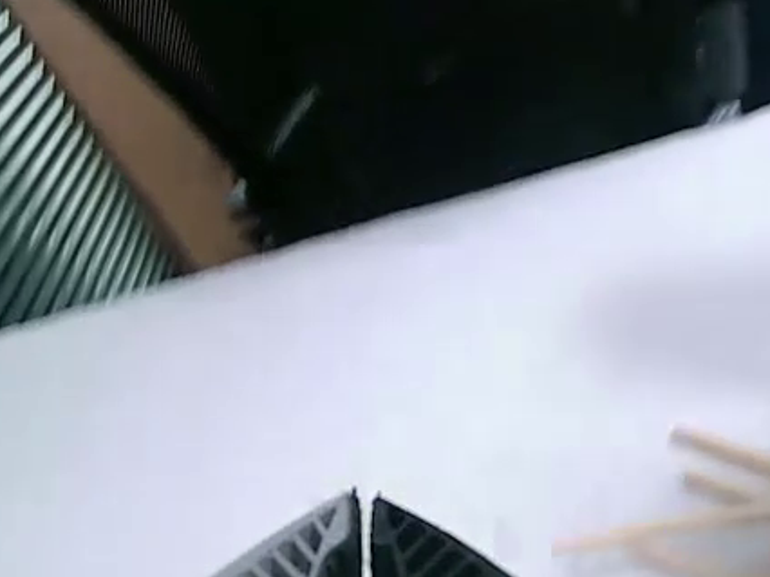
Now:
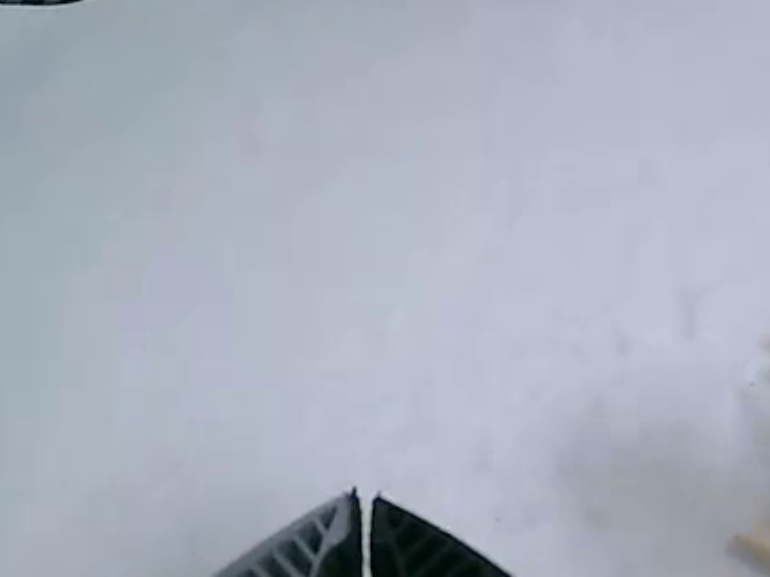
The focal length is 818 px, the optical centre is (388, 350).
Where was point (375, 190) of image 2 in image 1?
[252, 487]
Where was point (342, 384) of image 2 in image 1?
out of view
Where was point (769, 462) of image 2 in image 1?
out of view
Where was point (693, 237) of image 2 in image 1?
[492, 483]
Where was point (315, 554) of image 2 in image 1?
on the gripper
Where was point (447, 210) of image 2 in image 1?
[311, 494]
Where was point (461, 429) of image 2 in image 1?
out of view
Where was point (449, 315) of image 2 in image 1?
out of view
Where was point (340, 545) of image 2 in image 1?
on the gripper
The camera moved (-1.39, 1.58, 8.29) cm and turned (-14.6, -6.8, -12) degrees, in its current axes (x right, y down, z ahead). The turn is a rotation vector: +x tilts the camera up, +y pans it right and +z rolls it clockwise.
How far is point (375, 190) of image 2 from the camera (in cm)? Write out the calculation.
Same point in image 1: (252, 487)
Lens distortion: small
Corrected for the turn = (252, 487) rotated by (14.6, 6.8, 12) degrees = (347, 257)
Disparity in y = 257 - 190 = 67 px
Pixels from centre = 257 - 350 = -93 px
Depth = (focal length * move down - pixels from centre * move ahead) / disparity = (818 * 1.58 - (-93) * 8.29) / 67 = (1292.44 - (-770.97)) / 67 = 2063.41 / 67 = 30.8 cm
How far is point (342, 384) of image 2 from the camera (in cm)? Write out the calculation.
Same point in image 1: out of view, so can't triangulate
Depth by eye: about 26.0 cm
